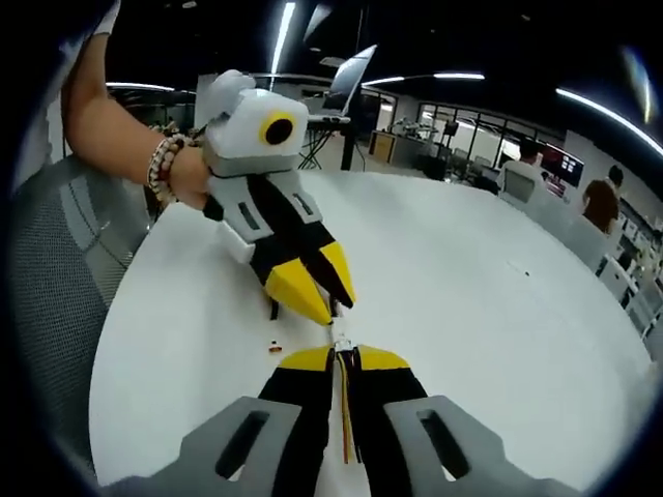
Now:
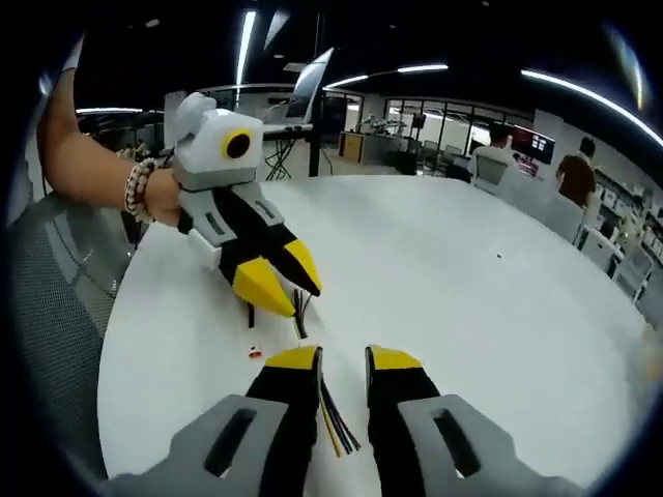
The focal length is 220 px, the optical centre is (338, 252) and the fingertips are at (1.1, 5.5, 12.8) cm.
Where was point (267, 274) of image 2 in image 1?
[304, 279]
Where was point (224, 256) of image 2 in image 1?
[257, 253]
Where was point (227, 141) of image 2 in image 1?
[267, 124]
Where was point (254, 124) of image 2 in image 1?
[298, 109]
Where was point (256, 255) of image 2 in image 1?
[293, 257]
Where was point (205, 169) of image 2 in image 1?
[239, 154]
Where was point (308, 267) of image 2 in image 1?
[343, 276]
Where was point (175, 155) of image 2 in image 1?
[206, 136]
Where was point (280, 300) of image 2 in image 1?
[316, 308]
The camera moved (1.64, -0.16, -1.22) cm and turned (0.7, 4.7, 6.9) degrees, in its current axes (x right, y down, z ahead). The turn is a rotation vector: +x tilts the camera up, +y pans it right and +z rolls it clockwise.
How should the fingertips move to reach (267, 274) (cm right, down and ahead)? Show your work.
Match in image 1: (304, 279)
Lens distortion: too large to triangulate
Depth ≈ 15.1 cm
Right of the camera ≈ -5.0 cm
Down from the camera ≈ 1.6 cm
Offset = (right, down, depth) - fingertips = (-5.0, 1.6, 15.1) - (1.1, 5.5, 12.8) = (-6.1, -3.9, 2.3) cm
Is that point where the fingertips would close? no
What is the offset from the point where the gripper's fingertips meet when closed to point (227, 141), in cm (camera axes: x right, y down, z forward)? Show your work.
Match in image 1: (267, 124)
Lens distortion: too large to triangulate
Depth ≈ 14.2 cm
Right of the camera ≈ -8.8 cm
Down from the camera ≈ -8.8 cm
Offset = (right, down, depth) - fingertips = (-8.8, -8.8, 14.2) - (1.1, 5.5, 12.8) = (-9.9, -14.3, 1.4) cm
Is that point where the fingertips would close? no
